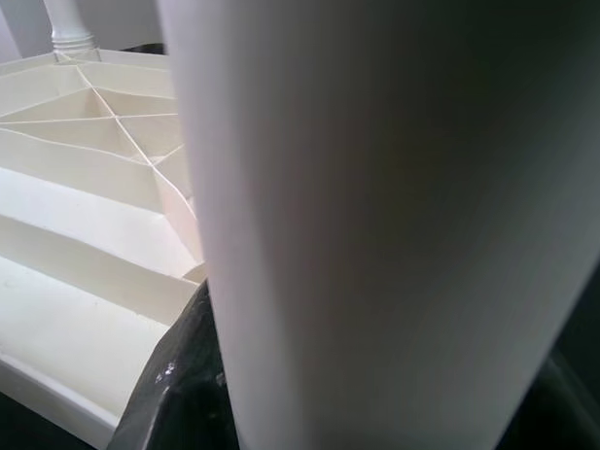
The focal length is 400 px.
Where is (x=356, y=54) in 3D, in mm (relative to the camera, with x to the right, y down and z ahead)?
(6, -19, 44)

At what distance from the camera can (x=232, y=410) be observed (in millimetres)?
63

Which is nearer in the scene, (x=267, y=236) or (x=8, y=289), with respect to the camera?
(x=267, y=236)

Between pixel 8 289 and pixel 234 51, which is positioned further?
pixel 8 289

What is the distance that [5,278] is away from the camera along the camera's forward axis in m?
0.188

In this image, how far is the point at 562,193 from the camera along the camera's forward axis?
0.164 feet

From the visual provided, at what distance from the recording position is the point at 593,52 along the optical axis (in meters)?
0.042

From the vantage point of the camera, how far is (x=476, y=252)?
0.052 metres

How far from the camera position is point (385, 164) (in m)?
0.048

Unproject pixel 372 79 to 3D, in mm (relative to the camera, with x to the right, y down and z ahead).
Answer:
(8, -17, 45)

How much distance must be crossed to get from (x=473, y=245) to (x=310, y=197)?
2.2 cm

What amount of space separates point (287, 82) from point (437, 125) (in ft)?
0.061

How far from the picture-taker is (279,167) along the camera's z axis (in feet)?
0.170

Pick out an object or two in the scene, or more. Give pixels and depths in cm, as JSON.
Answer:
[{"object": "leg", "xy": [380, 217], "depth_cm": 5.1}]

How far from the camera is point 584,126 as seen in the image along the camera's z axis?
0.152 feet

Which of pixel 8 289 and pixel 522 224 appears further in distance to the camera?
pixel 8 289

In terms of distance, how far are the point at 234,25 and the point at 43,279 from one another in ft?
0.615
